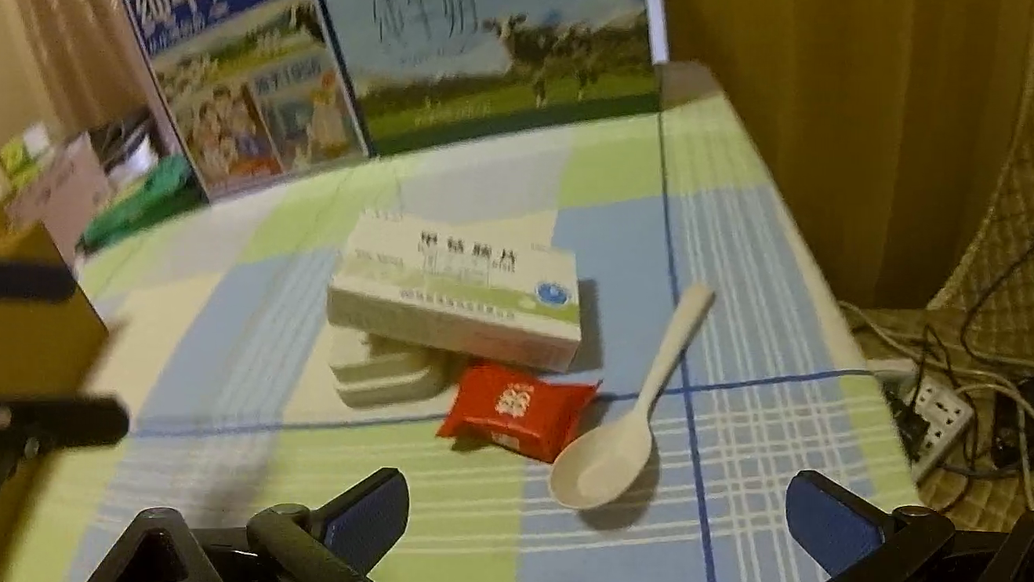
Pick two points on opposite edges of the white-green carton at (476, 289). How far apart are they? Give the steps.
Actual size: about 12.1 cm
Edge pixels: (339, 263), (579, 310)
Apparent size = sqrt((579 - 339)^2 + (310 - 263)^2) = 245 px
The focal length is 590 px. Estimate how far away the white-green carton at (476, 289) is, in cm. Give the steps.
Depth = focal length * actual size / apparent size = 590 * 12.1 / 245 = 29.1 cm
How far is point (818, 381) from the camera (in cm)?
26.8
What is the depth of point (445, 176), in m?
0.48
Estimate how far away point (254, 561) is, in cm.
7.3
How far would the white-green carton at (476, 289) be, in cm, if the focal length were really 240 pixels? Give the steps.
Depth = focal length * actual size / apparent size = 240 * 12.1 / 245 = 11.9 cm
